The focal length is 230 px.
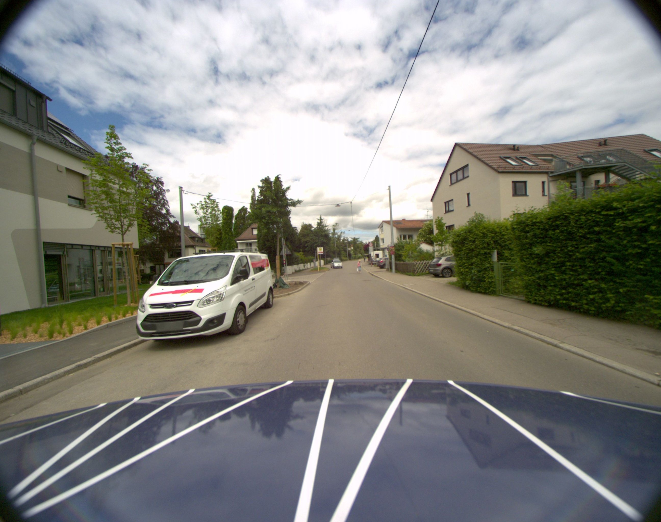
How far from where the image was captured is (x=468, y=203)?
2325 cm

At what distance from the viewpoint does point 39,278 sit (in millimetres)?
9299

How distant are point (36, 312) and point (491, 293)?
53.2 ft

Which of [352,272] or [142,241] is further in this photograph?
[352,272]

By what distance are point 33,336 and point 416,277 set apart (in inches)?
714

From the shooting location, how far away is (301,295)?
11332 mm

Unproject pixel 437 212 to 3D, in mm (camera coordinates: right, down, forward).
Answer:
(12833, -6130, 28037)

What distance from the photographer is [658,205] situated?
3741 mm

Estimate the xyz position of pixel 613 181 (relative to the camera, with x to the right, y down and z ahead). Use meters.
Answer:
(25.28, -7.33, 20.81)

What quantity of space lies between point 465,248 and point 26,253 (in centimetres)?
1710

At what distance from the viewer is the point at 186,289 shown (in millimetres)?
4937

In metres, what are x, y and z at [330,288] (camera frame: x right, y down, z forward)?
(-0.05, 1.49, 13.67)

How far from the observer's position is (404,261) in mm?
23272

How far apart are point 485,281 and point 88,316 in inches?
525

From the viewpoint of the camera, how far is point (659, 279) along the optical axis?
3914 millimetres

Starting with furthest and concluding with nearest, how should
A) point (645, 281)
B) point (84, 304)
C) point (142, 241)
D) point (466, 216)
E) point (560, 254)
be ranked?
point (466, 216)
point (142, 241)
point (84, 304)
point (560, 254)
point (645, 281)

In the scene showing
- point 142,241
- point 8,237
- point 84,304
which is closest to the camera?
point 8,237

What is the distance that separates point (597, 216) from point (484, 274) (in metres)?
4.07

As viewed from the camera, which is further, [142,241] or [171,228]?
[171,228]

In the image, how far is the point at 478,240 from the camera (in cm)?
855

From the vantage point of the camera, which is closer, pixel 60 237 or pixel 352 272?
pixel 60 237

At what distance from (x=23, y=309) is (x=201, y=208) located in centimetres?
910

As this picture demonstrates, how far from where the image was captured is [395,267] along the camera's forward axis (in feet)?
77.7
